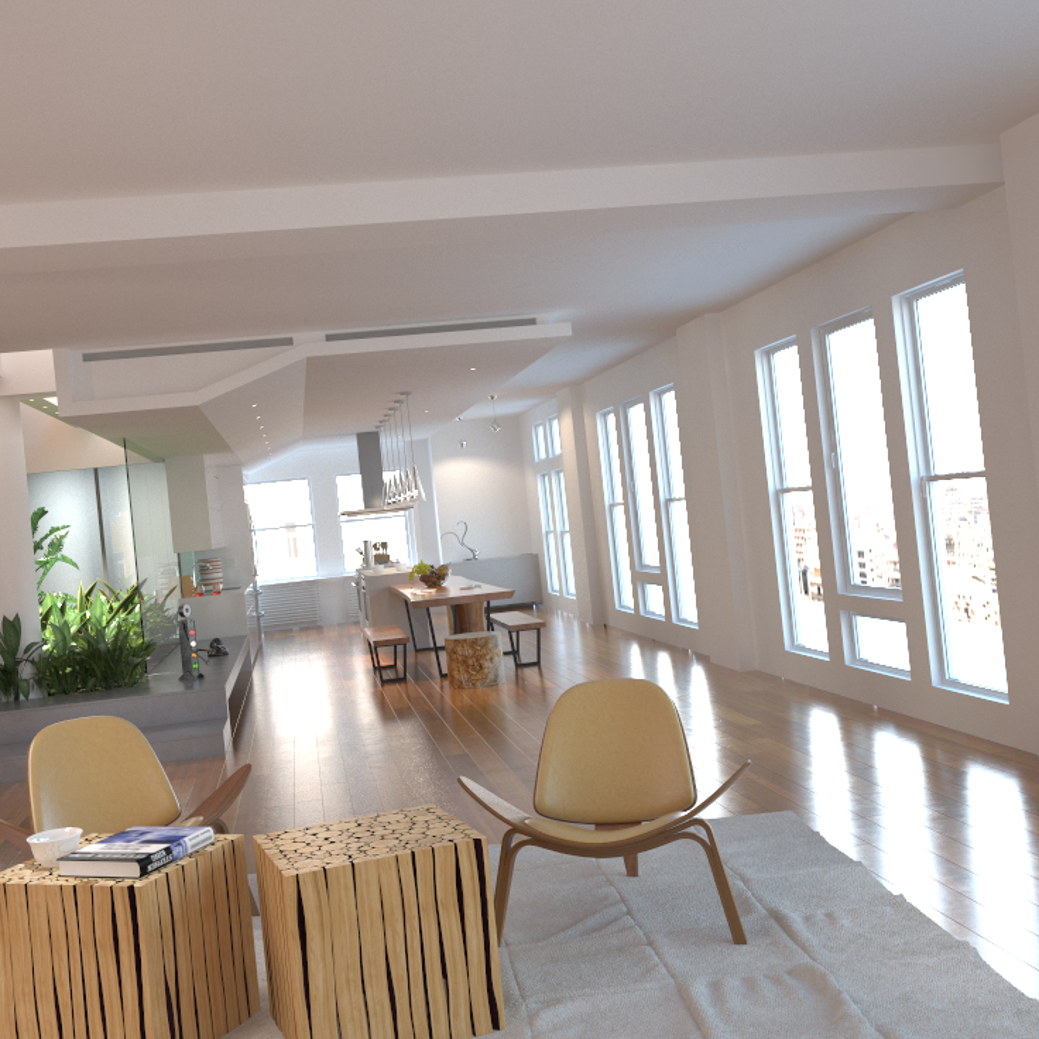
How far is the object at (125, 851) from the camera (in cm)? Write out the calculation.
Opposite edges: (63, 876), (208, 825)
Physical span ≈ 42.8 cm
Span in pixels = √((208 − 63)² + (876 − 825)²) = 154 px
Focal length ≈ 1250 px
Distance = focal length × physical span ÷ span in pixels = 1250 × 42.8 ÷ 154 = 347.4 cm
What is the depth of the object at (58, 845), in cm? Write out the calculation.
Opposite edges: (26, 841), (80, 841)
Physical span ≈ 15.2 cm
Span in pixels = 80 − 26 = 54 px
Distance = focal length × physical span ÷ span in pixels = 1250 × 15.2 ÷ 54 = 351.9 cm
